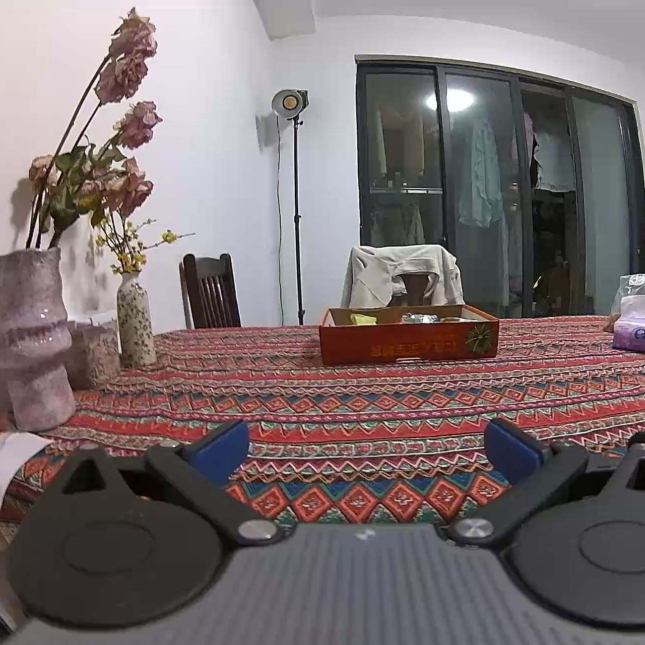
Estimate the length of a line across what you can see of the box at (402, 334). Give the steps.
Physical size ≈ 31.9 cm
Endpoints: (320, 337), (498, 331)
Size in pixels = √((498 − 320)² + (337 − 331)²) = 178 px
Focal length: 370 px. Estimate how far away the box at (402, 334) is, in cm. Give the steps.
Distance = focal length × physical size / size in pixels = 370 × 31.9 / 178 = 66.3 cm
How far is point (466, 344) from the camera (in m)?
0.65
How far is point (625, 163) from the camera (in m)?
2.23
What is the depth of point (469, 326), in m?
0.64
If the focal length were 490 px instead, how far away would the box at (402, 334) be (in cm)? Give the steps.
Distance = focal length × physical size / size in pixels = 490 × 31.9 / 178 = 87.8 cm
